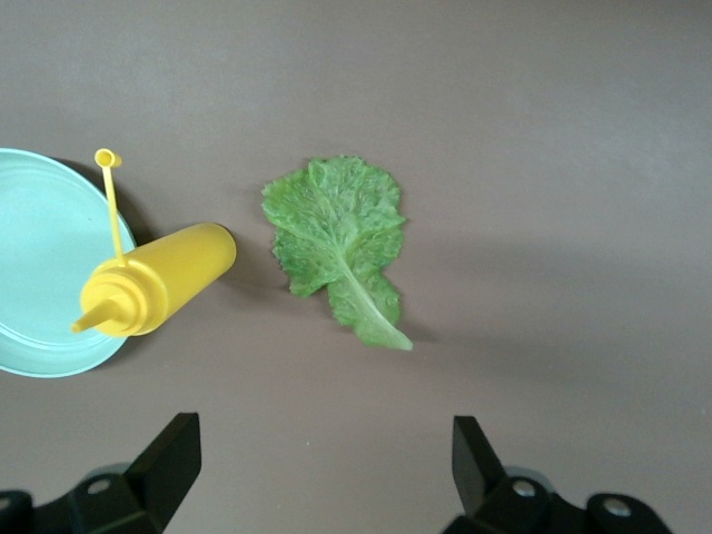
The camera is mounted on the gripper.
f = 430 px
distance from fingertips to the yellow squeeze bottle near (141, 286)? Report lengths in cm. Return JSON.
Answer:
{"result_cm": 13.9}
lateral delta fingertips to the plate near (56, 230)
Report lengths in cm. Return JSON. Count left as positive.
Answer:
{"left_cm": 25.1}
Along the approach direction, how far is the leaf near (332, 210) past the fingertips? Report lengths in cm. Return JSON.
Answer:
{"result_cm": 20.1}
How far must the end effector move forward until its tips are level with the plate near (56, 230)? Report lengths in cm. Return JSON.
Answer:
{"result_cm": 21.9}
